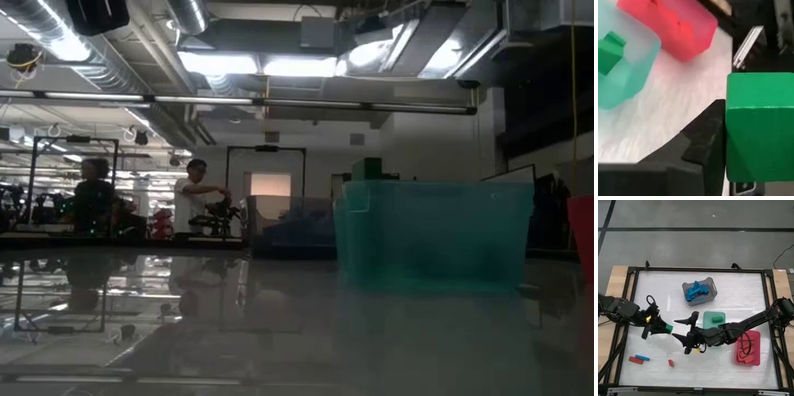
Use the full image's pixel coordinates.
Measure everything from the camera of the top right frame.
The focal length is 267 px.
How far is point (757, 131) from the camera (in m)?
0.084
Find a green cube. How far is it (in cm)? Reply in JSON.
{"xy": [771, 125], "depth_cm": 8.3}
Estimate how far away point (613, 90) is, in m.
0.328
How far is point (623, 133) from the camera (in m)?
0.359
